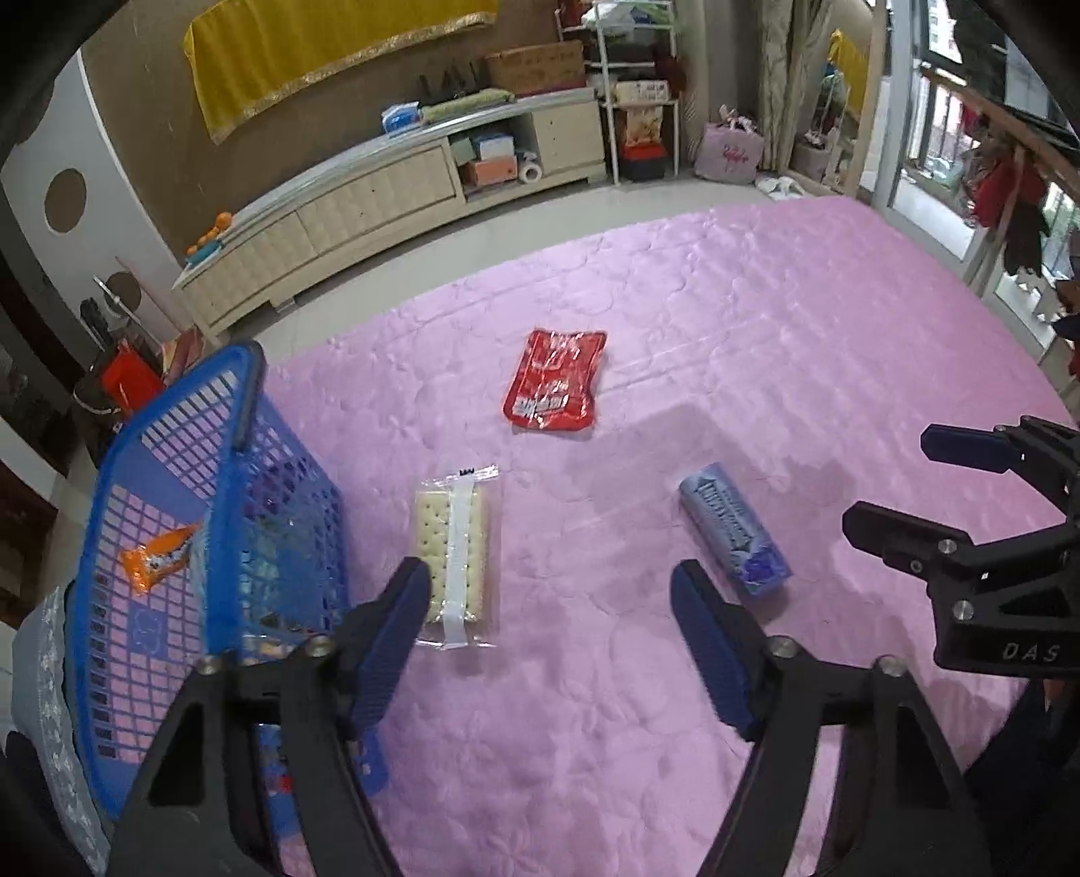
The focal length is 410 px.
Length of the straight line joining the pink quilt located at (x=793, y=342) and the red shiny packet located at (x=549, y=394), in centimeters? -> approximately 16.9 cm
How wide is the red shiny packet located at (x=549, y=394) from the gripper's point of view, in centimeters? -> approximately 4.8 cm
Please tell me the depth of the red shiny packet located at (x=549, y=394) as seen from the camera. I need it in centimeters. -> approximately 24.9 cm
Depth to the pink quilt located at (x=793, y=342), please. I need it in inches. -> approximately 9.2 in
